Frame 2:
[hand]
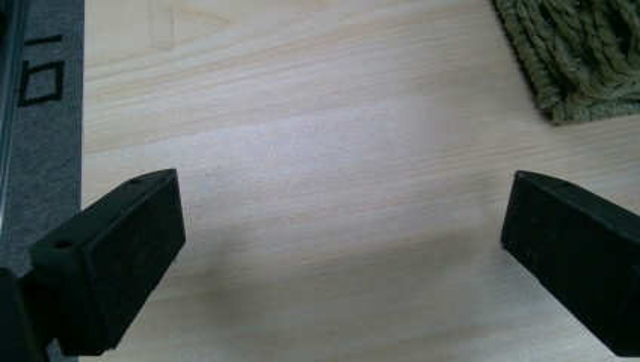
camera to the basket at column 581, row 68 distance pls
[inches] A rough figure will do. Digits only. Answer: 4
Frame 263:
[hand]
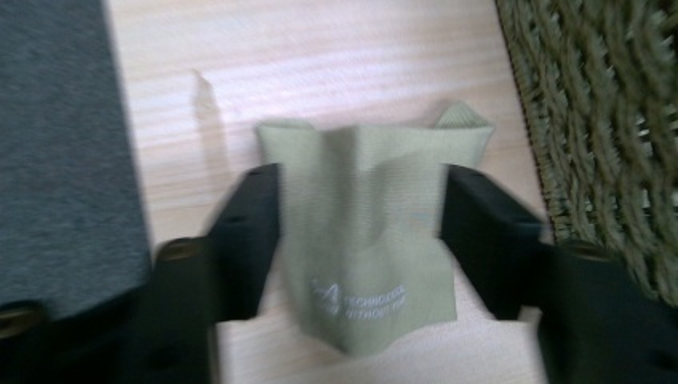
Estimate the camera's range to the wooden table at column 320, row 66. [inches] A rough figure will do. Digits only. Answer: 6
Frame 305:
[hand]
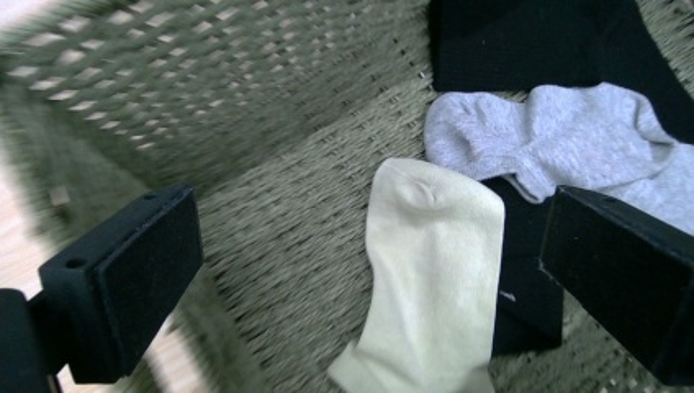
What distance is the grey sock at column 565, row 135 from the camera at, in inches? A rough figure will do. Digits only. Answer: 8
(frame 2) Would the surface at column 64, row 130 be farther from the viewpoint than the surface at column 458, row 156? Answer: yes
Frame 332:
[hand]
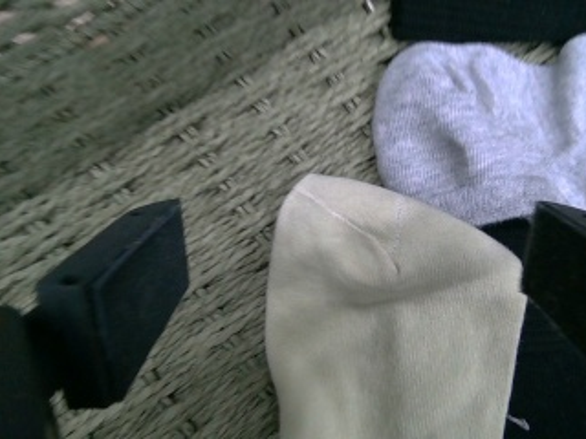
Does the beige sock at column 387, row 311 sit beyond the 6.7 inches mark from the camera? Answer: no
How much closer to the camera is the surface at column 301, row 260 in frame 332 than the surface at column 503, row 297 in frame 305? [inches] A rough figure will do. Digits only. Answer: 3
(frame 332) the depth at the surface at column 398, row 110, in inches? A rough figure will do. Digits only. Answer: 5
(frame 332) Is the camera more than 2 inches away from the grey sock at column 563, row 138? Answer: yes
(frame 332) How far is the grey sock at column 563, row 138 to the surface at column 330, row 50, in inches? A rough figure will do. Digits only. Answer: 3
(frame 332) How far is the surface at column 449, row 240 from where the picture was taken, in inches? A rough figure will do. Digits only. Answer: 4
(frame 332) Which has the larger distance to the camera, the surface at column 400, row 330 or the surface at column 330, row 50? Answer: surface at column 330, row 50
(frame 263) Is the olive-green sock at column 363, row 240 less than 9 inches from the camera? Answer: yes
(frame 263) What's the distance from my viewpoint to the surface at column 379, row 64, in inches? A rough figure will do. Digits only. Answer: 6
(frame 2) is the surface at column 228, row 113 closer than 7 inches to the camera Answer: yes
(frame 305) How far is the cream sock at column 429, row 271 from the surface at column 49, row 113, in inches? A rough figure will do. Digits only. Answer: 8
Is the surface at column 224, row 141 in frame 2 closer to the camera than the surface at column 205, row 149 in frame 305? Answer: yes
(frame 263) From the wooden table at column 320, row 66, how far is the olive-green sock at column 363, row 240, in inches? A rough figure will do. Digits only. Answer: 3
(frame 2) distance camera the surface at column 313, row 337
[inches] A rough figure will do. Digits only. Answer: 4
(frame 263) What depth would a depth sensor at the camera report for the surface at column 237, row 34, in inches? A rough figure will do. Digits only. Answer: 6
